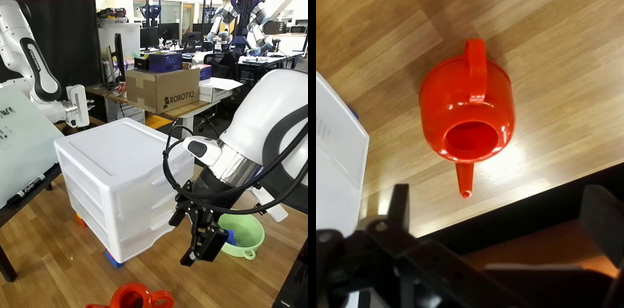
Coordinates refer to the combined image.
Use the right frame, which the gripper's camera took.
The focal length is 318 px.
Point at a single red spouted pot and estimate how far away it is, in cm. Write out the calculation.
Position in the image: (459, 113)
Opposite edges: (428, 143), (511, 91)
Apparent span = √((511 - 428)² + (143 - 91)²) = 98 px
Real span ≈ 10.9 cm
Distance = focal length · real span / apparent span = 318 · 10.9 / 98 = 35.4 cm
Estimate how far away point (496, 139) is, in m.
0.352
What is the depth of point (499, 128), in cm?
33.6
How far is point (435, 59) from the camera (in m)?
0.375
